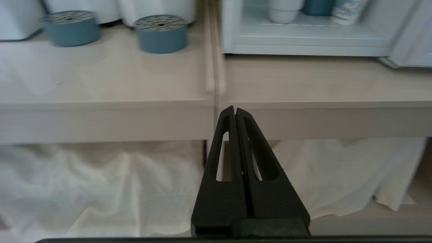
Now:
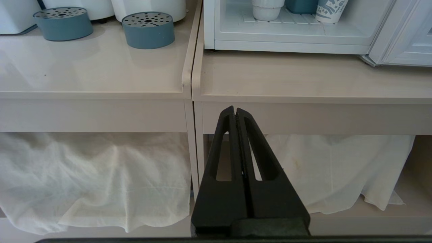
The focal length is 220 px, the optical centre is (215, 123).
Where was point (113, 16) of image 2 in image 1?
[120, 19]
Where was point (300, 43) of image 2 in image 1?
[319, 46]
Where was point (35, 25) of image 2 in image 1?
[40, 30]
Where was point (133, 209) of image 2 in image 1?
[145, 217]
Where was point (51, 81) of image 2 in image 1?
[66, 90]
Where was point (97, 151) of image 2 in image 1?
[106, 159]
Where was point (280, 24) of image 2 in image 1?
[298, 26]
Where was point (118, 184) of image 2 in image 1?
[128, 193]
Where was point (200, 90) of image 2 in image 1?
[225, 97]
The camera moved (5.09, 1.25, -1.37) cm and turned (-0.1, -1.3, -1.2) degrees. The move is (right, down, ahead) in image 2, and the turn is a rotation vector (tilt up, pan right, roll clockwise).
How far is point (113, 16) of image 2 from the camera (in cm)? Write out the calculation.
In image 1: (120, 19)
Lens distortion: small
Corrected for the turn = (120, 19) rotated by (0.1, 1.3, 1.2) degrees = (128, 18)
Parallax in x = 128 - 113 = 15 px
Pixels from centre = 128 - 215 = -87 px
Depth = (focal length · move right - pixels from centre · move ahead) / parallax = (220 · 5.09 - (-87) · (-1.37)) / 15 = (1119.8 - 119.19) / 15 = 1000.61 / 15 = 66.7 cm
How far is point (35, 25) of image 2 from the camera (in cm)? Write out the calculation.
In image 1: (40, 30)
Lens distortion: small
Corrected for the turn = (40, 30) rotated by (0.1, 1.3, 1.2) degrees = (50, 28)
Parallax in x = 50 - 35 = 15 px
Pixels from centre = 50 - 215 = -165 px
Depth = (focal length · move right - pixels from centre · move ahead) / parallax = (220 · 5.09 - (-165) · (-1.37)) / 15 = (1119.8 - 226.05) / 15 = 893.75 / 15 = 59.6 cm
